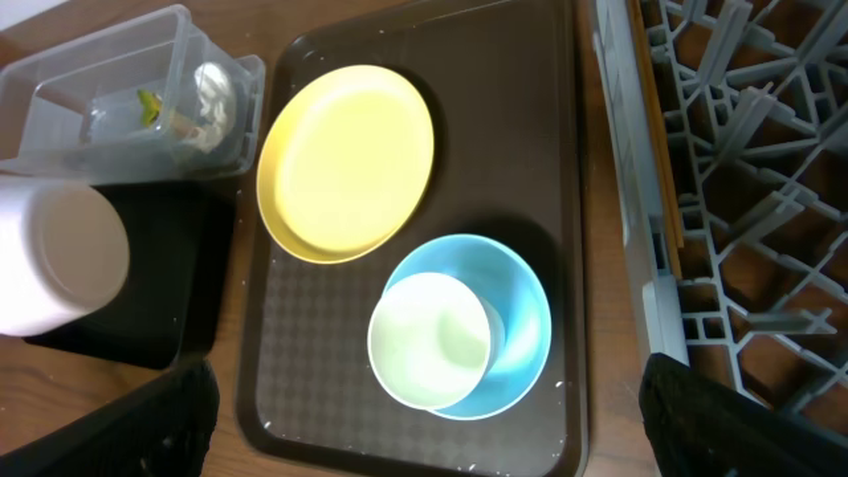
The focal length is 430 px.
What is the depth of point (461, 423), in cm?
31.4
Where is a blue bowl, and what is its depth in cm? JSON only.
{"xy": [469, 257], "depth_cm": 31.2}
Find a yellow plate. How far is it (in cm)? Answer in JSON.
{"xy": [346, 159], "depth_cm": 40.1}
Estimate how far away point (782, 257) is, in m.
0.245
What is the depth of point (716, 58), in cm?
25.6
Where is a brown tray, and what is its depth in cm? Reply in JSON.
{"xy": [481, 52], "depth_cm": 36.8}
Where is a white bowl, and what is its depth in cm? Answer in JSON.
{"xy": [433, 329], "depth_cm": 25.1}
